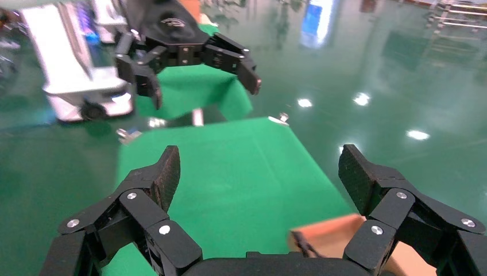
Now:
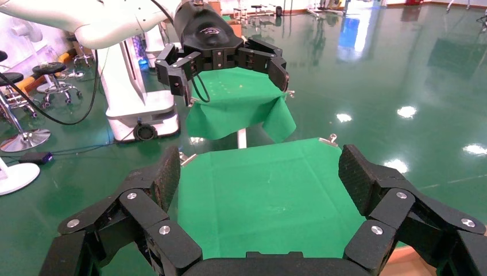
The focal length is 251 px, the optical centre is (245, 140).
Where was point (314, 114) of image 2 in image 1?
[274, 97]
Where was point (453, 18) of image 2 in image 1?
[404, 13]
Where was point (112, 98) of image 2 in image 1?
[51, 73]
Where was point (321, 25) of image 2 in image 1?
[285, 9]
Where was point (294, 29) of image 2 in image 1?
[259, 11]
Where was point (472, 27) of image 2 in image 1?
[418, 22]
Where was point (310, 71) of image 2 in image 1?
[272, 55]
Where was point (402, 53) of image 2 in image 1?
[359, 42]
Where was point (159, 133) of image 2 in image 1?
[109, 113]
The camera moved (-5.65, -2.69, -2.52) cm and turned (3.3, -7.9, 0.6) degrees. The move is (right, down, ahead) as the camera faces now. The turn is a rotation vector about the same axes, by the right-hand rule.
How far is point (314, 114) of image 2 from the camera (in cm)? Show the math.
Same point in image 1: (274, 97)
Lens distortion: small
Without the rotation = (274, 97) rotated by (-3.3, 7.9, -0.6) degrees = (309, 110)
Shift in x = 309 - 314 = -5 px, too small to triangulate
Depth ≈ 219.1 cm
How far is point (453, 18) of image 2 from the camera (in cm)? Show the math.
Same point in image 1: (404, 13)
Lens distortion: small
Without the rotation = (404, 13) rotated by (-3.3, 7.9, -0.6) degrees = (450, 17)
Shift in x = 450 - 453 = -3 px, too small to triangulate
Depth ≈ 481.9 cm
